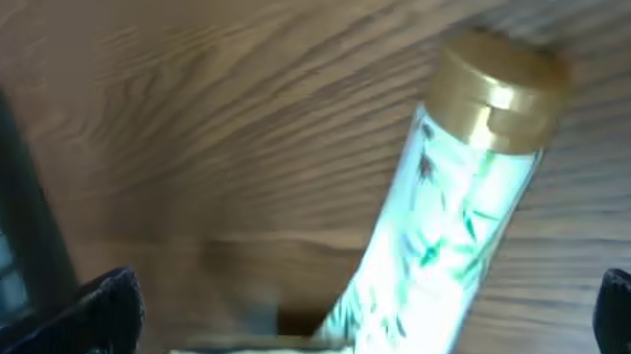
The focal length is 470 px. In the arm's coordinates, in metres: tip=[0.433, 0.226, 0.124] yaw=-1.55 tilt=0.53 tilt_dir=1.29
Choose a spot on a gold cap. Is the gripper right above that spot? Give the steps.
Gold cap: at (501, 85)
Spot straight below the gripper: (481, 168)
Error right in the image: about 0.005 m
Error up in the image: about 0.029 m
Image right, in the arm's axes = (cos(yaw), sin(yaw)) = (cos(-1.55), sin(-1.55)) = (0.021, -1.000)
Image up, in the arm's axes = (-sin(yaw), cos(yaw)) = (1.000, 0.021)
Move = error right * image right + error up * image up = 0.005 * (0.021, -1.000) + 0.029 * (1.000, 0.021) = (0.029, -0.004) m
New position = tip + move = (0.433, 0.226) + (0.029, -0.004) = (0.462, 0.222) m
Length of the move = sqrt(0.029^2 + (-0.004)^2) = 0.029 m
Lined up (within 0.02 m)? 0.029 >= 0.02, so no
